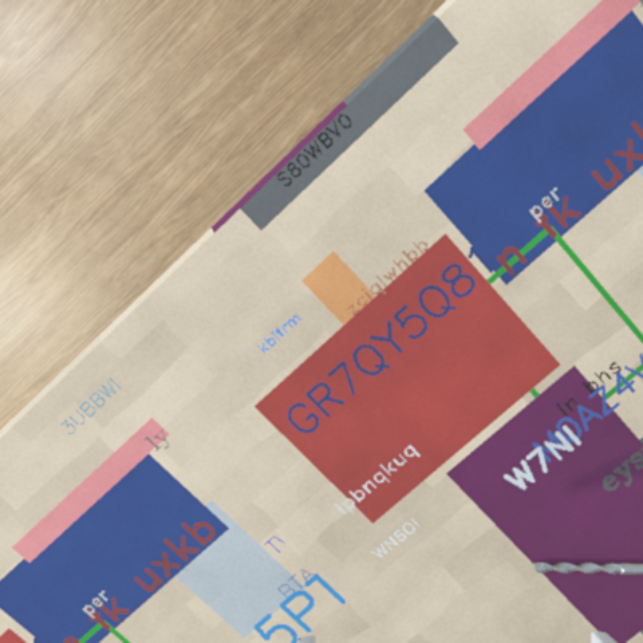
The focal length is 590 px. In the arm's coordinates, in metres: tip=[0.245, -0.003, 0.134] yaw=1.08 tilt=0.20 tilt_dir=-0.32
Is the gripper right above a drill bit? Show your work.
Drill bit: at (618, 568)
Going straight down, the gripper lands at: (434, 539)
Error right in the image ~ 0.062 m
Error up in the image ~ -0.012 m
Image right, in the arm's axes = (cos(yaw), sin(yaw)) = (cos(1.08), sin(1.08)) = (0.471, 0.882)
Image up, in the arm's axes = (-sin(yaw), cos(yaw)) = (-0.882, 0.471)
Move = error right * image right + error up * image up = 0.062 * (0.471, 0.882) + (-0.012) * (-0.882, 0.471) = (0.040, 0.049) m
New position = tip + move = (0.245, -0.003) + (0.040, 0.049) = (0.285, 0.046) m
Length of the move = sqrt(0.040**2 + 0.049**2) = 0.063 m
Lined up (within 0.02 m)? 0.063 >= 0.02, so no
